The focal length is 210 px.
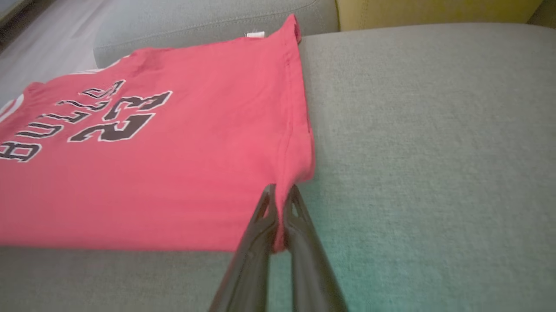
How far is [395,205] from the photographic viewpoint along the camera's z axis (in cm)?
15.6

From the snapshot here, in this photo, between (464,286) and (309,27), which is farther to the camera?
(309,27)

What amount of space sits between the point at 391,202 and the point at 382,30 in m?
0.254

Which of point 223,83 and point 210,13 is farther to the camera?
point 210,13

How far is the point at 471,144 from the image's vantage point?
17.0cm

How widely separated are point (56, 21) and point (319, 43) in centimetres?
285.9

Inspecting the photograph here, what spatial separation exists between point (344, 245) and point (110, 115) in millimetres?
278

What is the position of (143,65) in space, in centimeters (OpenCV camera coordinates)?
(-18.0, -14.5, 27.9)

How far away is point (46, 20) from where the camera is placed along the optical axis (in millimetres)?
1925

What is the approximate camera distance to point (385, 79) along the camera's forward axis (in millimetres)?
225

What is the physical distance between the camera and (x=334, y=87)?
0.228 meters

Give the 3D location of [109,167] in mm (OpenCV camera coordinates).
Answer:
(-156, -6, 194)

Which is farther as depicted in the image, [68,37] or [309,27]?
[68,37]

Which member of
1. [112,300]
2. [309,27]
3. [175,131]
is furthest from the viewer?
[309,27]

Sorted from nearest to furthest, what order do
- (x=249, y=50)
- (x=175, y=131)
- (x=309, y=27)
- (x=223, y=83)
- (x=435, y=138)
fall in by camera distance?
1. (x=435, y=138)
2. (x=175, y=131)
3. (x=223, y=83)
4. (x=249, y=50)
5. (x=309, y=27)

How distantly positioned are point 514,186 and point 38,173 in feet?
1.350

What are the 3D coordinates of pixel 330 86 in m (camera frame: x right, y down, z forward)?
(0.057, -0.095, 0.231)

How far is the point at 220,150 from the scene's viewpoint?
7.34 inches

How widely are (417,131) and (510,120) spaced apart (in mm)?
82

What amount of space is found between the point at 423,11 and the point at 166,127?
40.9 centimetres

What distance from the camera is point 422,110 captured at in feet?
0.637

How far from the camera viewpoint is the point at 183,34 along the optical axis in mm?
432

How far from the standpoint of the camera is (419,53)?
244mm
